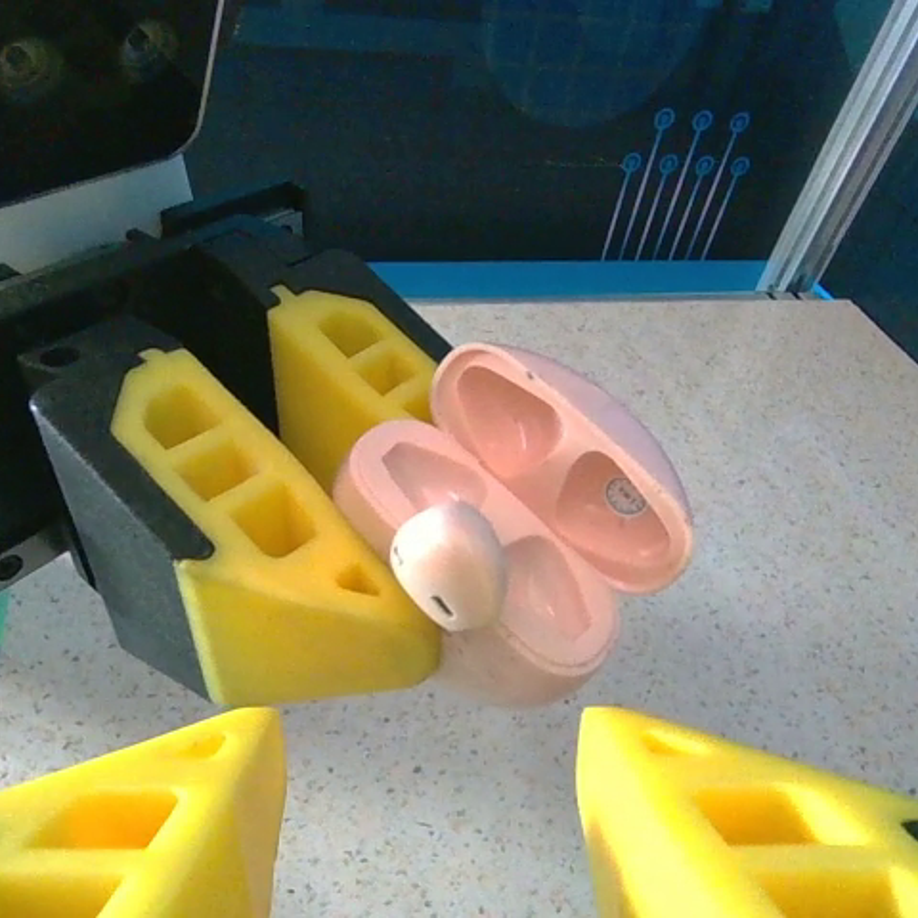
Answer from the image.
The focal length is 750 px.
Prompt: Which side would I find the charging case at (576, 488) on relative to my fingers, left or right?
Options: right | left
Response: right

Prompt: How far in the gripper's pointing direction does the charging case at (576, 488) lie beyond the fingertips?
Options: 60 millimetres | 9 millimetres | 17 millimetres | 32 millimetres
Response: 32 millimetres

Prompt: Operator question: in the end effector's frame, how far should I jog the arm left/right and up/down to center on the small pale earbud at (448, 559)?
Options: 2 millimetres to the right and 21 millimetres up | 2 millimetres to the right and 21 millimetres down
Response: 2 millimetres to the right and 21 millimetres up

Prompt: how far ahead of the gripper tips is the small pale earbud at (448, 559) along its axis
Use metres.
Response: 0.010 metres

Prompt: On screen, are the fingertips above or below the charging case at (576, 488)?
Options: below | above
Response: below

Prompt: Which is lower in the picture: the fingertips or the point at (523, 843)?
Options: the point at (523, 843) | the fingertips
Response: the point at (523, 843)

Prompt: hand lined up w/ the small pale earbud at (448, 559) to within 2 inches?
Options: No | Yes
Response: Yes

